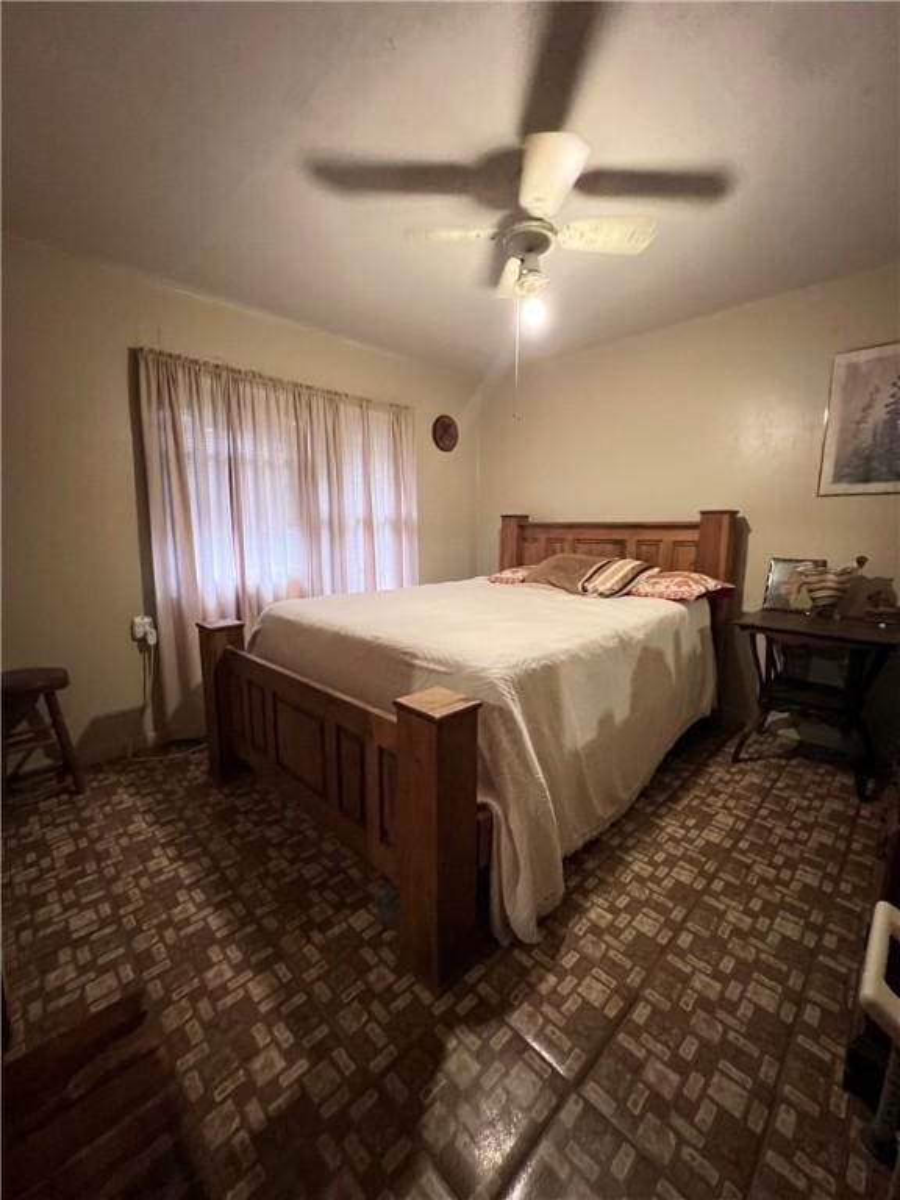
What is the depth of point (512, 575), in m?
3.256
